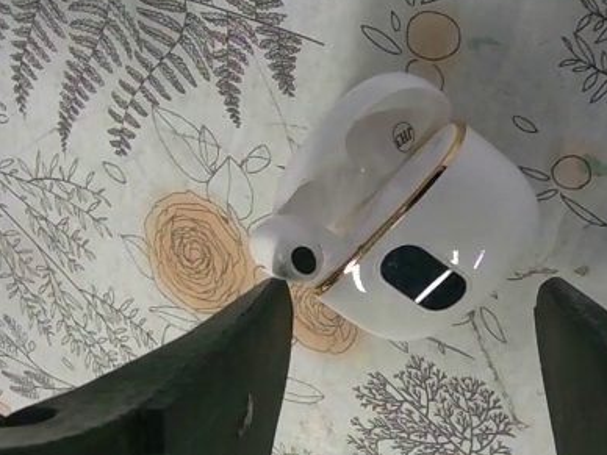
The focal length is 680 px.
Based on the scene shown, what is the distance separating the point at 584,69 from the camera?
0.13 m

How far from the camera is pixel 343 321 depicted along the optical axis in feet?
0.62

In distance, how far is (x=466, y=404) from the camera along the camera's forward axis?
0.18 m

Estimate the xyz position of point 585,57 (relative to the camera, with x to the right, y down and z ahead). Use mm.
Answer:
(58, -35, 131)

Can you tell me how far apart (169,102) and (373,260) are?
86mm

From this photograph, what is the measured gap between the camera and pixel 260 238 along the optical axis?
0.14 m

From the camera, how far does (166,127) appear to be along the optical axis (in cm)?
19.7

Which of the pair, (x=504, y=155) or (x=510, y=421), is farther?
(x=510, y=421)

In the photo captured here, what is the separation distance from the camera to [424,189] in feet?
0.42

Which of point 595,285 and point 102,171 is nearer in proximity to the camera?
point 595,285

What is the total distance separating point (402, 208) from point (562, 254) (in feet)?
0.14

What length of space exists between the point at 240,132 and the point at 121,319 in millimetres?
87

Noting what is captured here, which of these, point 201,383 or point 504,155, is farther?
point 504,155

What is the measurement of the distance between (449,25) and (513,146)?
30mm

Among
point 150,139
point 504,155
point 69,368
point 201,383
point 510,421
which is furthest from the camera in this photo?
point 69,368

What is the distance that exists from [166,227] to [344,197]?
87 millimetres

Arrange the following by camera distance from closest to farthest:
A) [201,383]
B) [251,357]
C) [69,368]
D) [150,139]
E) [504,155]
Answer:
[201,383], [251,357], [504,155], [150,139], [69,368]

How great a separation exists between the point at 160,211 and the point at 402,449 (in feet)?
0.33

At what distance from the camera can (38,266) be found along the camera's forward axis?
0.25 m

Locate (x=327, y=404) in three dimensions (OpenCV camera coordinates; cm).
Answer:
(0.8, 5.2, 20.1)

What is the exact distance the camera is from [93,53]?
0.20 meters

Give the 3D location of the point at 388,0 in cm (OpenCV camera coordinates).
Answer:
(1.9, -5.1, 15.0)

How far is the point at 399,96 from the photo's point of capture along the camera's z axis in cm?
13.4
